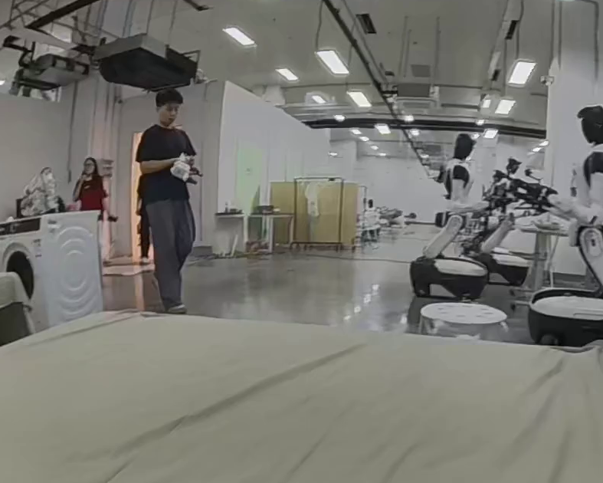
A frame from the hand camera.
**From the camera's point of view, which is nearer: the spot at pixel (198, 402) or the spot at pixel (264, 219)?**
spot at pixel (198, 402)

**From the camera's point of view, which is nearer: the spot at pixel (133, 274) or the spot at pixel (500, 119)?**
spot at pixel (133, 274)

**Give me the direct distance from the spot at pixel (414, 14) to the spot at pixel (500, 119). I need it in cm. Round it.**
268

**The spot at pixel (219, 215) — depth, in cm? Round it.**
754

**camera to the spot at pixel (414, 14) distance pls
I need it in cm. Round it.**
774

